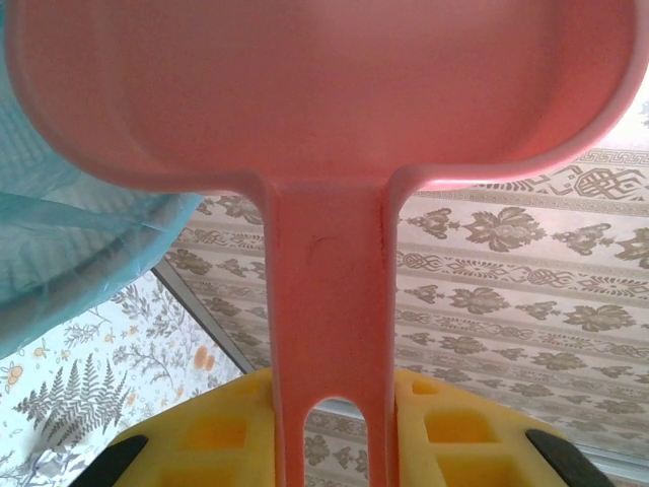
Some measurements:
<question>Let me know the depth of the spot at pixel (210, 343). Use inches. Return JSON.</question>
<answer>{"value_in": 28.2}</answer>
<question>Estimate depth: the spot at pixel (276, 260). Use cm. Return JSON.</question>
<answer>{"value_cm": 7.5}</answer>
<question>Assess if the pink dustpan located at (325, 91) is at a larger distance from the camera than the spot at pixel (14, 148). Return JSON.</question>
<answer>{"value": false}</answer>
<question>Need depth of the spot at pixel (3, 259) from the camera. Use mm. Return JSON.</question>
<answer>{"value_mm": 83}</answer>
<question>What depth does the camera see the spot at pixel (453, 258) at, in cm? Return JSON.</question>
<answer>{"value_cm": 43.4}</answer>
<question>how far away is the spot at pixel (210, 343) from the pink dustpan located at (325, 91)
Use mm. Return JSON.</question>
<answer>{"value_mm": 677}</answer>
